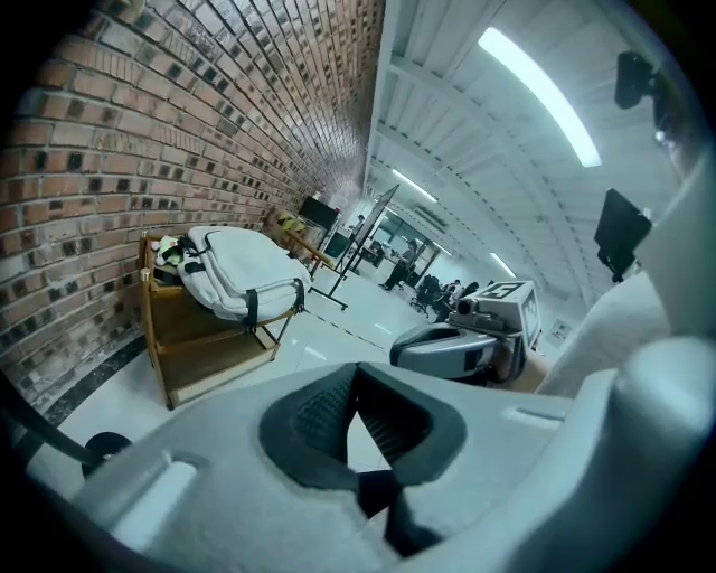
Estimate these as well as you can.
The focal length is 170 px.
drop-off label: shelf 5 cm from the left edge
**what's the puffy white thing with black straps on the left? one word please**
backpack

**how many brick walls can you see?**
there is one brick wall, over on the left.

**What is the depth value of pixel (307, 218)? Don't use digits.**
six feet

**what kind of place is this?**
it's a big indoor room that looks like an office or workspace, with a brick wall and a shiny pale floor.

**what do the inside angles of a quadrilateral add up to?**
they add up to 360 degrees.

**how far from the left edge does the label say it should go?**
5 cm

